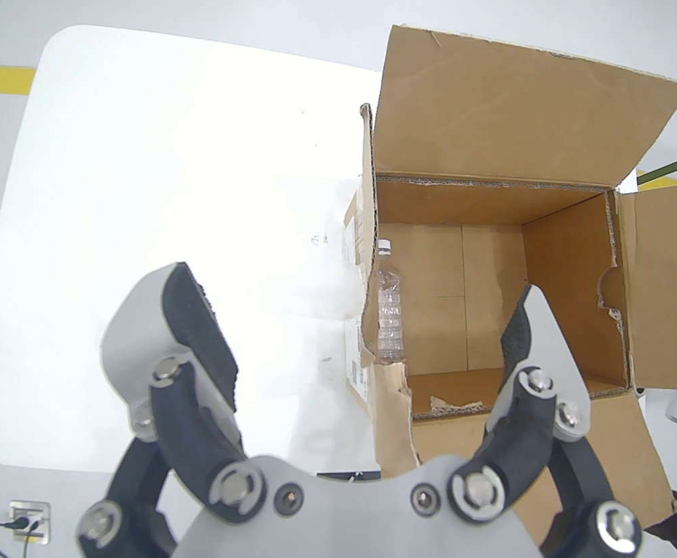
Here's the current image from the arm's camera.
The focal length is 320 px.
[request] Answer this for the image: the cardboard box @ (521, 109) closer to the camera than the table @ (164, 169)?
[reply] yep
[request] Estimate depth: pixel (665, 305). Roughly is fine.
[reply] 313 millimeters
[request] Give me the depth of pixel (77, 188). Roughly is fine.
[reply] 421 millimeters
